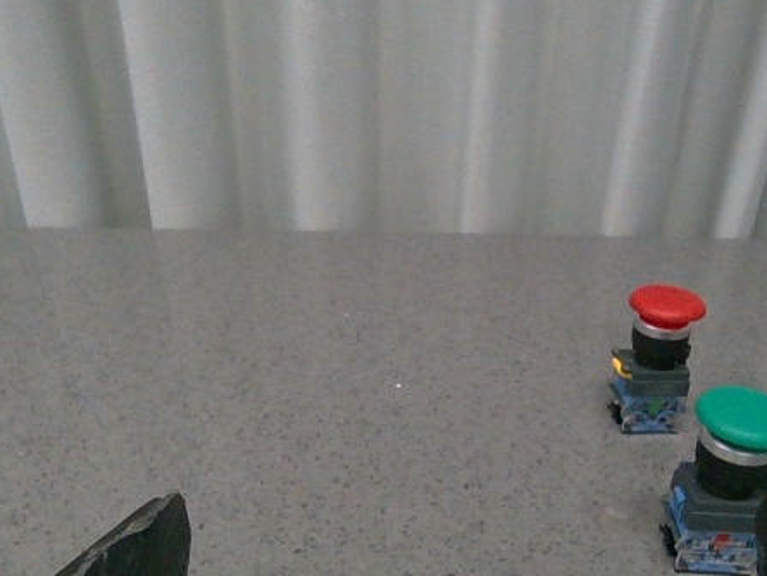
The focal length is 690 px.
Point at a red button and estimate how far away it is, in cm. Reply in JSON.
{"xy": [667, 307], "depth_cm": 34.6}
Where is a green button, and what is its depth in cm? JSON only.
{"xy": [745, 416], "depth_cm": 25.9}
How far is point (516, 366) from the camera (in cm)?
44.3
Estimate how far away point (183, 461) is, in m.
0.35
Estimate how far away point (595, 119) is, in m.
0.63
